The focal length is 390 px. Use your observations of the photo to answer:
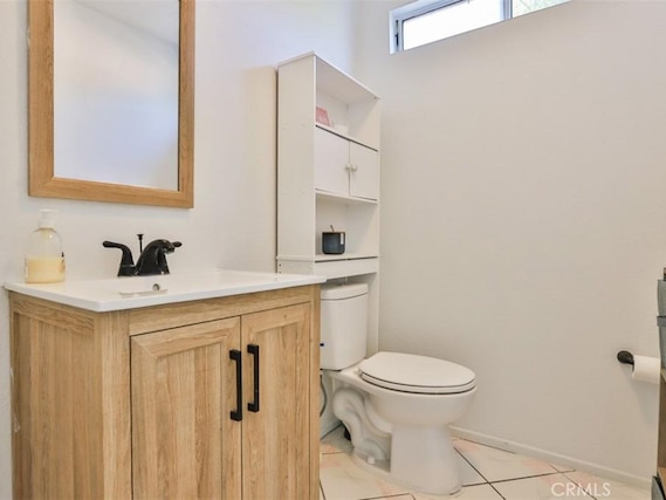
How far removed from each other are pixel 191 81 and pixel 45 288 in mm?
798

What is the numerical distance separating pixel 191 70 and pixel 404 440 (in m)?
1.61

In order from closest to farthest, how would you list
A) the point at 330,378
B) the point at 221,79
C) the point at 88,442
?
the point at 88,442, the point at 221,79, the point at 330,378

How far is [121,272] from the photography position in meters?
1.07

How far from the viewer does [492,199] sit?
1.87m

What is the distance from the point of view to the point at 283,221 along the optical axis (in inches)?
63.7

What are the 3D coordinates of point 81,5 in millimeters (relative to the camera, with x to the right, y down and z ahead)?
(-679, -659, 1014)

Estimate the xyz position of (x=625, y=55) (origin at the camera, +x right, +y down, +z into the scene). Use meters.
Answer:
(1.18, -0.78, 1.60)

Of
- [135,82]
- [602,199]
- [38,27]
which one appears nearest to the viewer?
[38,27]

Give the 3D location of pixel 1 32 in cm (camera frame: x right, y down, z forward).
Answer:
(-78, -51, 88)

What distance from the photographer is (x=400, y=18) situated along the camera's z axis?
7.11 feet

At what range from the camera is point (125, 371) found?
2.35 ft

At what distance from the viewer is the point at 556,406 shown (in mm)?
1758

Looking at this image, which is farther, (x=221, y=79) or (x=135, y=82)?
(x=221, y=79)

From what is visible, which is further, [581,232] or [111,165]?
[581,232]

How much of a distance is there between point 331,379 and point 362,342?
0.27m

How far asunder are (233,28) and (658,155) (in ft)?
5.61

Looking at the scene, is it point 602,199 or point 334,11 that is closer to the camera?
point 602,199

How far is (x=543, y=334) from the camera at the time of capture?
178 centimetres

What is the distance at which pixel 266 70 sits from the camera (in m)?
1.60

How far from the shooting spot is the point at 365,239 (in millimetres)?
2071

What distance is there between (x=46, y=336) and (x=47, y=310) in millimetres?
62

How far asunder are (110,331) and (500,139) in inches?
70.7
